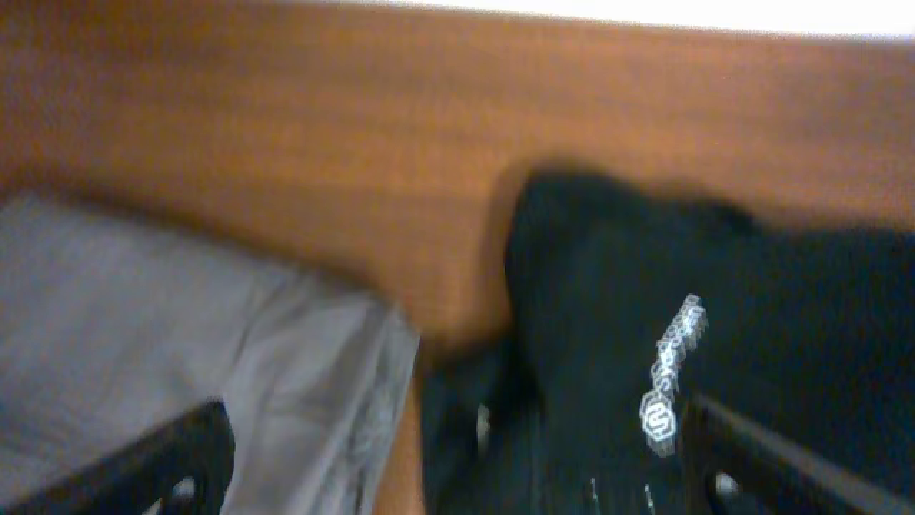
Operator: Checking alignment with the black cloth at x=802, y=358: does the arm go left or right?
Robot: Looks like right.
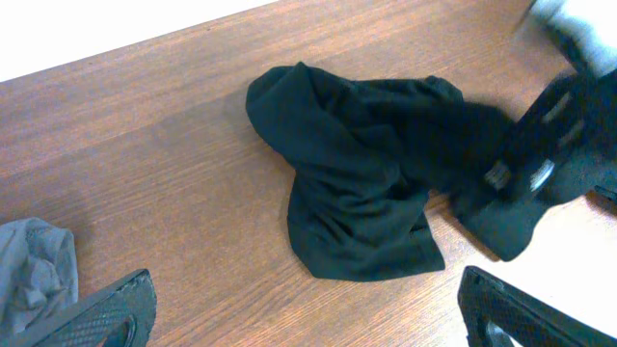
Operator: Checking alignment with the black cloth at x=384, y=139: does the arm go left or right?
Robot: Looks like right.
